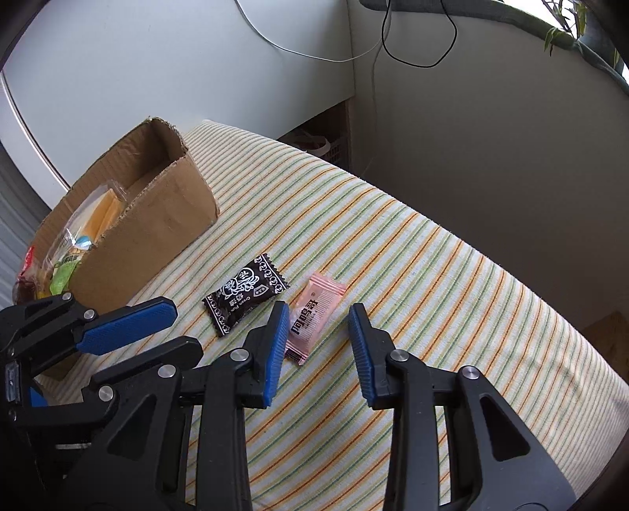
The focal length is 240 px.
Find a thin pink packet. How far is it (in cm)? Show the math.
Pixel: (322, 293)
Edges: (287, 356), (331, 278)
Size in pixels = sqrt((331 - 287)^2 + (356 - 278)^2) = 90 px
Physical size ≈ 4.9 cm
Depth = focal length * physical size / size in pixels = 240 * 4.9 / 90 = 13.1 cm
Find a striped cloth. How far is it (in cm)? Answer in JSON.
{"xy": [317, 449], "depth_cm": 8.9}
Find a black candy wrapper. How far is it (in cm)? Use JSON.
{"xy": [258, 281], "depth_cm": 13.4}
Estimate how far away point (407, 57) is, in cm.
34.6
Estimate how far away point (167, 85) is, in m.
0.235
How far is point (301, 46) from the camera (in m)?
0.343
